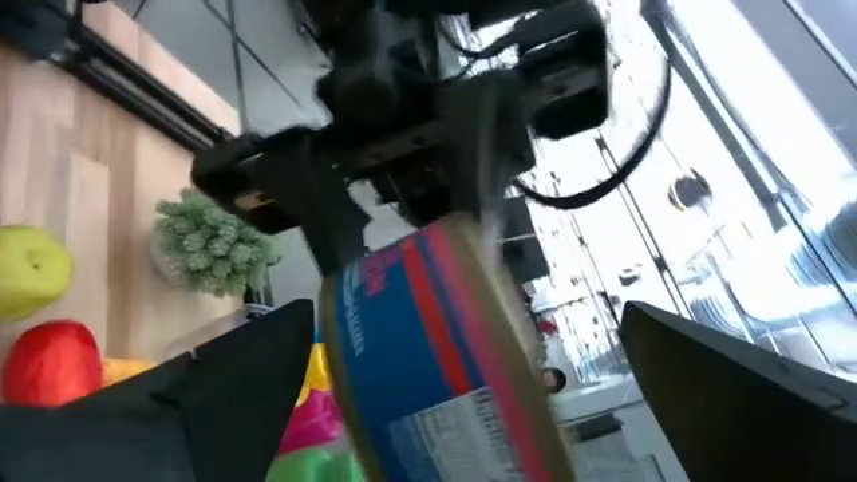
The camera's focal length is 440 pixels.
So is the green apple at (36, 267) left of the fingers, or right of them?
Left
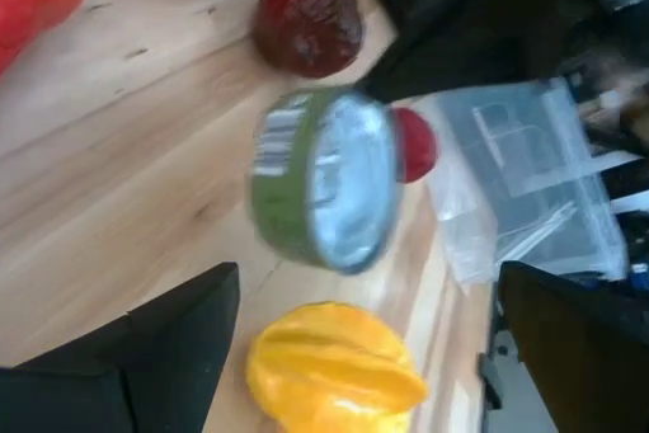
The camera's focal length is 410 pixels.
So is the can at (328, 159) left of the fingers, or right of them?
Left
